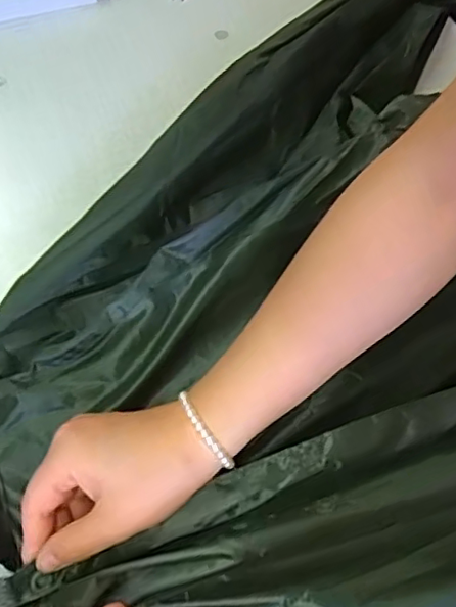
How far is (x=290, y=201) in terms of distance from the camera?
0.41 metres

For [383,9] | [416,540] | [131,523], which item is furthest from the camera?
[383,9]

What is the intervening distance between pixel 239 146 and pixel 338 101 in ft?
0.30

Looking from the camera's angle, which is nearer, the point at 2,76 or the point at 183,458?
the point at 183,458

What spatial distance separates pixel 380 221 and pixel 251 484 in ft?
0.54

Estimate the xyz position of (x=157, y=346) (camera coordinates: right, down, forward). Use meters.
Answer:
(-0.045, 0.028, 0.389)

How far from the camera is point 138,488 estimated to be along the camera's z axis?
0.31 meters

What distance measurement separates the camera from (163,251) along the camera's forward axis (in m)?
0.40

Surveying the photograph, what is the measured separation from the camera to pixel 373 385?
384mm

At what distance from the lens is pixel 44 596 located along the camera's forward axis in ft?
1.10

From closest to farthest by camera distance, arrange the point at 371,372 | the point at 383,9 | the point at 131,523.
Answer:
1. the point at 131,523
2. the point at 371,372
3. the point at 383,9

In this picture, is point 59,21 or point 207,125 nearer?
point 207,125

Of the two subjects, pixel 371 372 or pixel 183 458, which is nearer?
pixel 183 458

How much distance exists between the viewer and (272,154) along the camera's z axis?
1.611 feet

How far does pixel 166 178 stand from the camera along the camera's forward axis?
1.434ft

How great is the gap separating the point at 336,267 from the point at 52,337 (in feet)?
0.67

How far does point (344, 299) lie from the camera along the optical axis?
1.091ft

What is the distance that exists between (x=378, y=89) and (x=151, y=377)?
1.059ft

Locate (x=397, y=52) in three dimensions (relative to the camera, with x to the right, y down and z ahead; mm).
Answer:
(155, -230, 526)

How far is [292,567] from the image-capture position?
1.117 feet

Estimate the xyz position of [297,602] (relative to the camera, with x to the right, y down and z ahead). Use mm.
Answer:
(37, 158, 324)

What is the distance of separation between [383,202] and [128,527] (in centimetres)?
21.8

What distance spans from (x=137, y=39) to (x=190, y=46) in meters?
0.06
